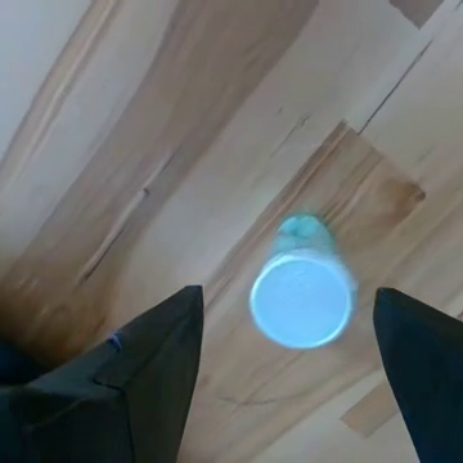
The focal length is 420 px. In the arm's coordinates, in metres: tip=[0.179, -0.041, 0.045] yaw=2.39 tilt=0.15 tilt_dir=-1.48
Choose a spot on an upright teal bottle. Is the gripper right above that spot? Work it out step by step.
Upright teal bottle: pixel (302, 299)
Going straight down, the gripper lands at: (297, 304)
Gap right in the image ≈ 0.001 m
Gap up in the image ≈ 0.001 m
Image right, in the arm's axes = (cos(yaw), sin(yaw)) = (cos(2.39), sin(2.39)) = (-0.731, 0.683)
Image up, in the arm's axes = (-sin(yaw), cos(yaw)) = (-0.683, -0.731)
Move = gap right × image right + gap up × image up = 0.001 × (-0.731, 0.683) + 0.001 × (-0.683, -0.731) = (-0.001, 0.000) m
New position = tip + move = (0.179, -0.041) + (-0.001, 0.000) = (0.178, -0.041) m
Distance to move = √((-0.001)² + 0.000²) = 0.001 m
Lined up (within 0.02 m)? 0.001 < 0.02, so yes
